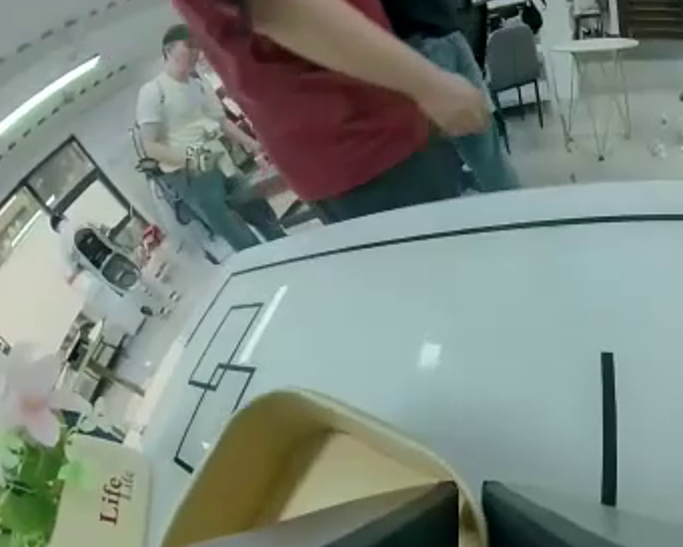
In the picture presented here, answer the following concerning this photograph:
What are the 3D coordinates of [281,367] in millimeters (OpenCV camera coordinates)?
(-53, 77, 260)

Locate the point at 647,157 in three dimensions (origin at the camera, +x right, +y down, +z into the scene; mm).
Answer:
(1731, -840, 1197)

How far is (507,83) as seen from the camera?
178.5 centimetres

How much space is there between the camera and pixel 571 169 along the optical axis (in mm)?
1479

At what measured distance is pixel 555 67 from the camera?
2.10 m

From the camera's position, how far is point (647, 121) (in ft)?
4.70

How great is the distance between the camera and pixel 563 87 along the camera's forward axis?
7.408 ft

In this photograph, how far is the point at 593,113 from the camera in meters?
1.84

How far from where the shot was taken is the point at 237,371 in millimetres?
297

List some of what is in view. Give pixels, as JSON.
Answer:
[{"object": "flower pot", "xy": [23, 489]}, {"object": "container", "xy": [271, 459]}]

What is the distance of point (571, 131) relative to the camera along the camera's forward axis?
178.9cm
